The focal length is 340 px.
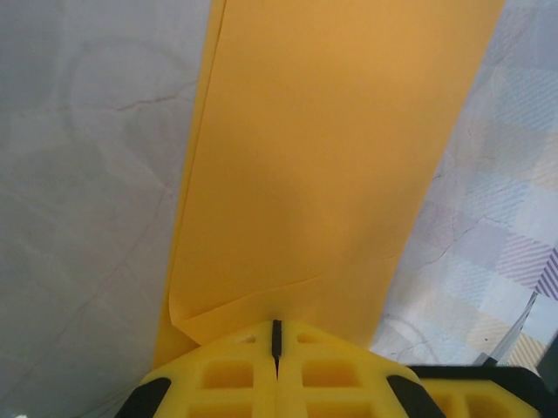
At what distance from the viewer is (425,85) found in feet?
0.33

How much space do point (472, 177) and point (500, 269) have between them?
168mm

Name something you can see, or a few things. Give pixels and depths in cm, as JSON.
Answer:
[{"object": "strip", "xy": [331, 147], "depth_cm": 8.3}]

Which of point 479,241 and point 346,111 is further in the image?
point 479,241

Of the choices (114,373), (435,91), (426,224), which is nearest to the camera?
(114,373)

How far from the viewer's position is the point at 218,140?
61 mm

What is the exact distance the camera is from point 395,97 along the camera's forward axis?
0.305 feet

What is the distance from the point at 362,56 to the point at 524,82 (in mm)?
128

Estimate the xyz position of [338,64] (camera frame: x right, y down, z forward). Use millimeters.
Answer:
(14, -32, 74)

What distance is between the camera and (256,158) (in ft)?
0.23

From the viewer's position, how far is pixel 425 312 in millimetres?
185

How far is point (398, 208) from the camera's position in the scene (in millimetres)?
117

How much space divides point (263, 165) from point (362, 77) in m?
0.03

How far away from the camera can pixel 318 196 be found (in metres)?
0.09

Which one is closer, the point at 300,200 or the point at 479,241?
the point at 300,200

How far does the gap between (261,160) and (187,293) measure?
0.03 m

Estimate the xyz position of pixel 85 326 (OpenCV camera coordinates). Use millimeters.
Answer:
(-32, 20, 57)

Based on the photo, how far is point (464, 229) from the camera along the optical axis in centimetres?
17.8
